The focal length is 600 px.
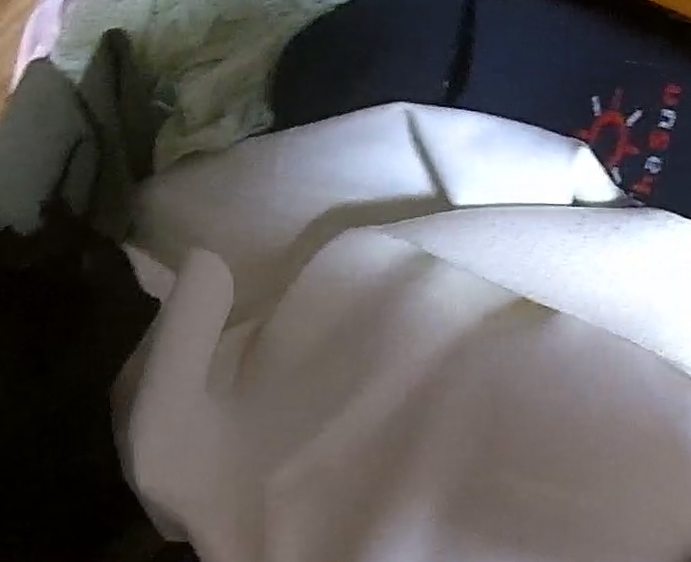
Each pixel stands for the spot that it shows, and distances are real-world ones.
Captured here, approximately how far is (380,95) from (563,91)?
0.166 ft

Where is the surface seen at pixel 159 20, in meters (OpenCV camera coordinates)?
(-0.058, -0.080, 0.162)

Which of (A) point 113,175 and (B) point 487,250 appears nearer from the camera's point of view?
(B) point 487,250

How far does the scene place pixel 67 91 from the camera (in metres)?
0.17

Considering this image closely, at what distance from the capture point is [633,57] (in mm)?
142

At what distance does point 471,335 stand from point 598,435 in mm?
34

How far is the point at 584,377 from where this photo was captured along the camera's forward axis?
0.11 meters

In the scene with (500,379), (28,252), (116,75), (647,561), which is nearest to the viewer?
(647,561)

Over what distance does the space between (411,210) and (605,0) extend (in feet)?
0.27

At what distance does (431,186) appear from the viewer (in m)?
0.15

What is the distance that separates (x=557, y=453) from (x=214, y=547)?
0.211 ft

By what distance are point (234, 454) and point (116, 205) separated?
3.65 inches

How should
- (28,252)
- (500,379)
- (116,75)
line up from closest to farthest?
(500,379) → (28,252) → (116,75)

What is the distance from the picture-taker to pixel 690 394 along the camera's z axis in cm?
11.1

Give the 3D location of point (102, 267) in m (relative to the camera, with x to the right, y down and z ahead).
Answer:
(-0.064, -0.005, 0.148)

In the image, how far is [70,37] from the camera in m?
0.18

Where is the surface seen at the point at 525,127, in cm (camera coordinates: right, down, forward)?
(4.4, -4.0, 14.2)

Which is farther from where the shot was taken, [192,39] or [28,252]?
[192,39]

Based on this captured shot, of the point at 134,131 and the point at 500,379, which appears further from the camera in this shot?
the point at 134,131

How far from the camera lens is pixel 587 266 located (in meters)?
0.13

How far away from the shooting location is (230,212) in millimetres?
162

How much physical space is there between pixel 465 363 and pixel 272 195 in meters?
0.07

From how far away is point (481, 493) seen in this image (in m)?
0.09
